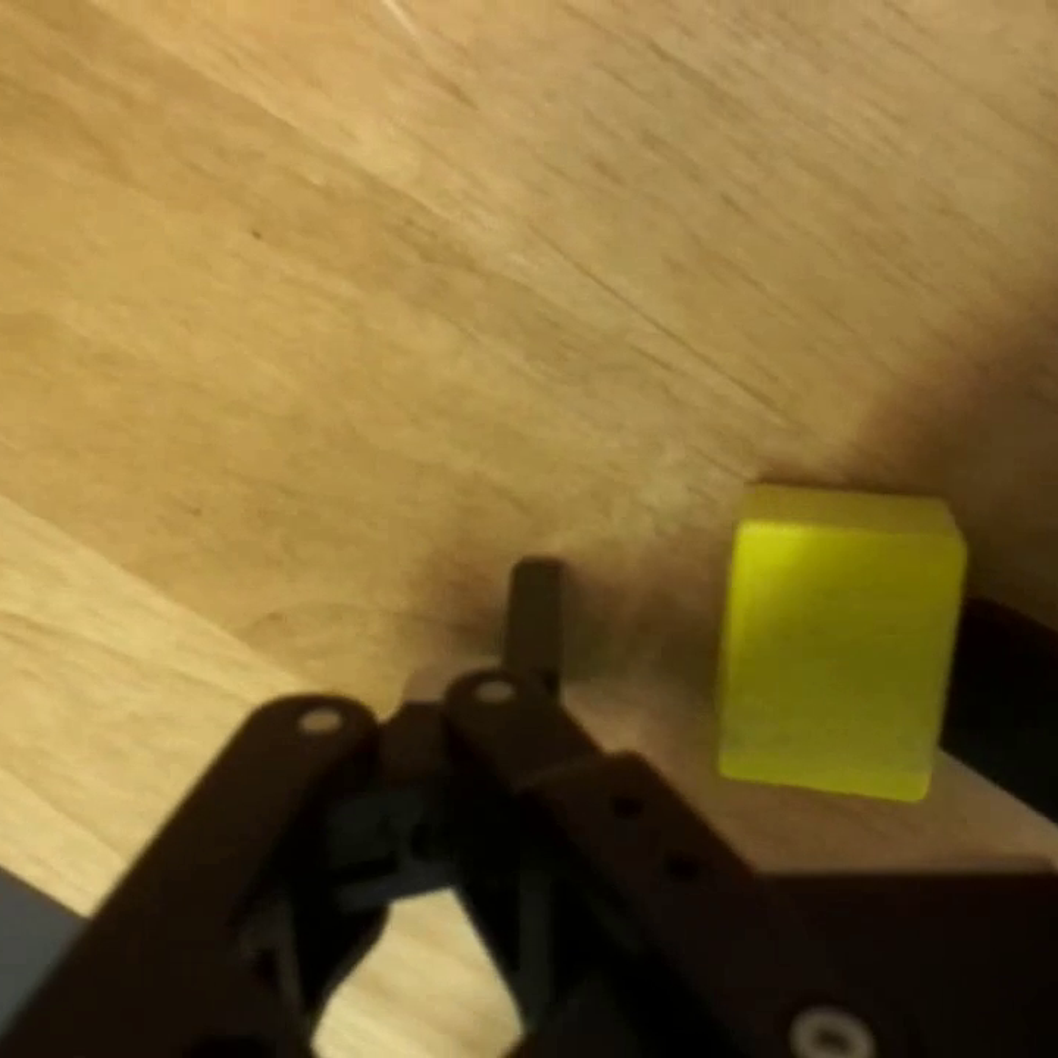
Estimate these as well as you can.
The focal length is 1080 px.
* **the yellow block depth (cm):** 13.7
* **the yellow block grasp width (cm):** 2.9
